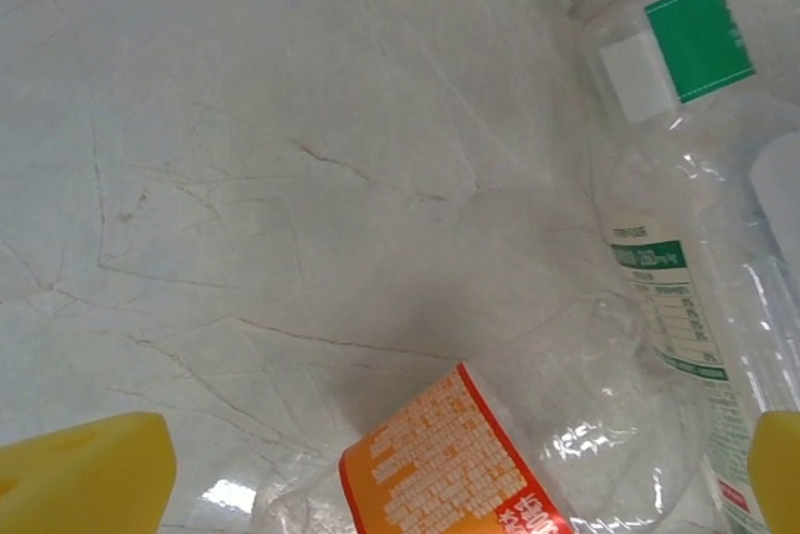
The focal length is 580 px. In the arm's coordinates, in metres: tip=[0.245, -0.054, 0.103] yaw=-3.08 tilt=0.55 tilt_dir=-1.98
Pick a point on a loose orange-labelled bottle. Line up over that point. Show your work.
Loose orange-labelled bottle: pixel (480, 480)
Spot straight below the gripper: (382, 348)
Offset right in the picture ≈ 0.015 m
Offset up in the picture ≈ -0.022 m
Picture right, in the arm's axes = (cos(yaw), sin(yaw)) = (cos(-3.08), sin(-3.08)) = (-0.998, -0.062)
Picture up, in the arm's axes = (-sin(yaw), cos(yaw)) = (0.062, -0.998)
Move = offset right * picture right + offset up * picture up = 0.015 * (-0.998, -0.062) + (-0.022) * (0.062, -0.998) = (-0.016, 0.021) m
New position = tip + move = (0.245, -0.054) + (-0.016, 0.021) = (0.229, -0.033) m
Length of the move = sqrt((-0.016)^2 + 0.021^2) = 0.026 m
Lined up before the move (within 0.02 m)? 0.026 >= 0.02, so no
